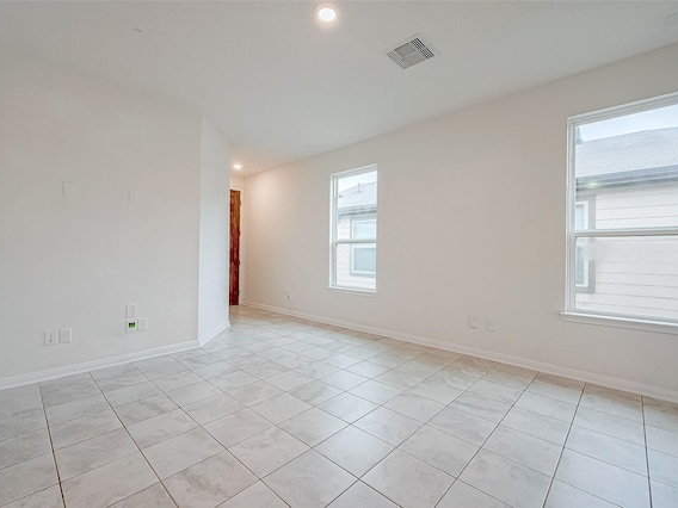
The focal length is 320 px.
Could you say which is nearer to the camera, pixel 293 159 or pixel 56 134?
pixel 56 134

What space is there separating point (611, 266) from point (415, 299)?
6.29 ft

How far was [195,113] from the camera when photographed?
3.70 metres

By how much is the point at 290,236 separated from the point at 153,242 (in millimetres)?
2609

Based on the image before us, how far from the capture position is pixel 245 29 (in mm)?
2339

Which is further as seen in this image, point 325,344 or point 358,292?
point 358,292

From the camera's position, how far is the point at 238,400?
2406 mm

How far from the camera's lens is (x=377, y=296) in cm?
446

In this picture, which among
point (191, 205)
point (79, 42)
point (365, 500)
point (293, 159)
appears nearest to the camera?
point (365, 500)

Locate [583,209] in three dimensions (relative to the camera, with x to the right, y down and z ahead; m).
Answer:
(2.26, -0.42, 3.02)

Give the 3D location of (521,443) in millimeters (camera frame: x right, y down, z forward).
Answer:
(1096, 1144, 1951)

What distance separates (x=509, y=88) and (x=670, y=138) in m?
1.34

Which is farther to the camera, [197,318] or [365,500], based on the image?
[197,318]

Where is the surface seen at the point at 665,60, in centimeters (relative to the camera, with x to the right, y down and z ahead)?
(259, -154, 261)

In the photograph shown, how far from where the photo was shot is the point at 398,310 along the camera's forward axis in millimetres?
4226

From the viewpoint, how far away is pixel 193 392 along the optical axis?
2.52 meters

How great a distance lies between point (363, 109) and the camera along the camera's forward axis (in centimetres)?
364

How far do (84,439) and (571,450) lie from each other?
9.47 feet

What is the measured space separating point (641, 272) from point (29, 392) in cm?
512

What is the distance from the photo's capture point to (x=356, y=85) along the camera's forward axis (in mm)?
3127

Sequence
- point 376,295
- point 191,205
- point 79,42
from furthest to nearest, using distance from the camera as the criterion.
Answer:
point 376,295
point 191,205
point 79,42

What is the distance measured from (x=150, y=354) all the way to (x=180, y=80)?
282cm

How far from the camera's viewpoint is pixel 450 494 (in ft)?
4.97
